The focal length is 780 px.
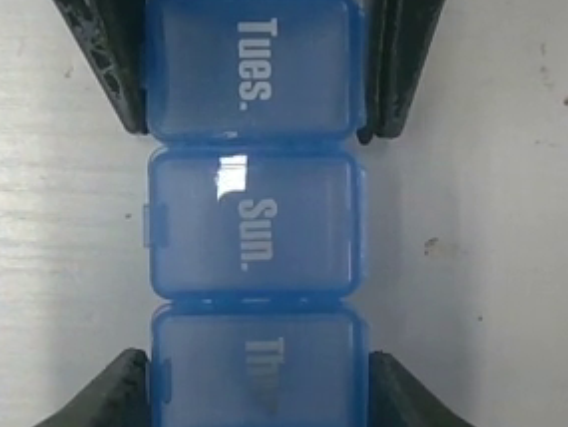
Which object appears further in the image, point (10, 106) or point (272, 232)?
point (10, 106)

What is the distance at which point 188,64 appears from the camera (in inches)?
5.54

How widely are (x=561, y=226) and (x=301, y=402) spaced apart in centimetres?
7.3

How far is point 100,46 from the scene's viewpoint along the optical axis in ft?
0.422

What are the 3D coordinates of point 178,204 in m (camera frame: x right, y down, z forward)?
(-0.019, -0.001, 0.141)

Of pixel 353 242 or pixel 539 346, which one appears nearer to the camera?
pixel 353 242

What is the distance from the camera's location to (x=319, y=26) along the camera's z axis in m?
0.144

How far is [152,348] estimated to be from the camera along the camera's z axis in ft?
0.464

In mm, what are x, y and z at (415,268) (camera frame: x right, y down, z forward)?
(29, 12, 171)

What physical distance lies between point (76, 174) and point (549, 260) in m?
0.105

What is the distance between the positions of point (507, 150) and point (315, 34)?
54 millimetres

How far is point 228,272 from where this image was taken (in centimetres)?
14.1

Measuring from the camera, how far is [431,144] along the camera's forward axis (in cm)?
17.1

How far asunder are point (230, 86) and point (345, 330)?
0.049 meters

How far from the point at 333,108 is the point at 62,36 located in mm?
64

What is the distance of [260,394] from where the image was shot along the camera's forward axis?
14.1 cm

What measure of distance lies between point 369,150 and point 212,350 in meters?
0.058

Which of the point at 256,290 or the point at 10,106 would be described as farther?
the point at 10,106

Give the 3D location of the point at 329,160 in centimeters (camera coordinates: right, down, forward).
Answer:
(0.8, -1.0, 14.4)

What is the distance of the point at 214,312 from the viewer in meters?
0.142

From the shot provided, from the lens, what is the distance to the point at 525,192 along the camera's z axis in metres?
0.172
